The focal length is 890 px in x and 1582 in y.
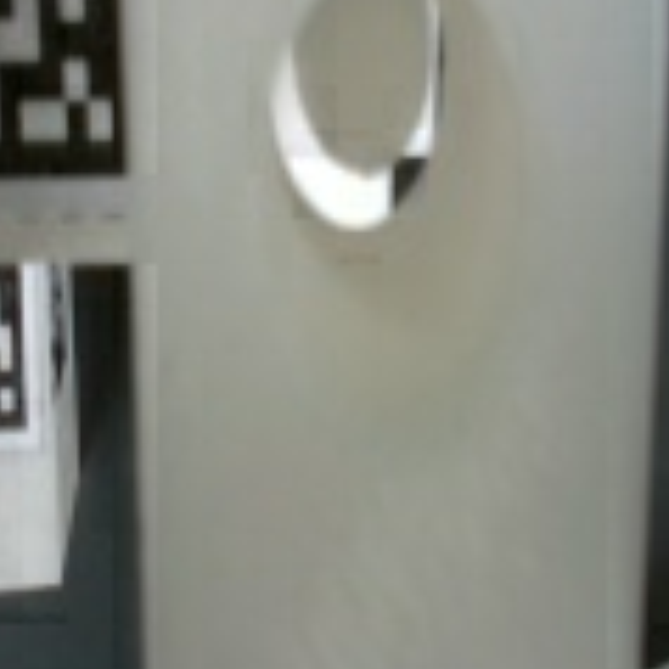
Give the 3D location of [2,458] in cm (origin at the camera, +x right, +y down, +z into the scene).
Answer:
(-6.8, 1.4, 18.0)

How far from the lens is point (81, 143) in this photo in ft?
0.330

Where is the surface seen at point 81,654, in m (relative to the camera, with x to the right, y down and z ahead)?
(-0.063, 0.045, 0.221)

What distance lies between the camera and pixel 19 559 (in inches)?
7.23

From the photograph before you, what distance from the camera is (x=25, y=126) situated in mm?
100

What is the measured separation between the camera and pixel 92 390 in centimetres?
20.8

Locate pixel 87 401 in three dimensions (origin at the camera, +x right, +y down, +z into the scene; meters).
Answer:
(-0.059, 0.009, 0.209)

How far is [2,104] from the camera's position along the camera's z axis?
0.327ft

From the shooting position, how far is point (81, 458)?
211 millimetres

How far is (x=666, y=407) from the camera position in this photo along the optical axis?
22.0 cm

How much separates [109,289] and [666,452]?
13.7 cm

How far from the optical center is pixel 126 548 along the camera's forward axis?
21.7cm

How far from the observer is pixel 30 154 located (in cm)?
10.1
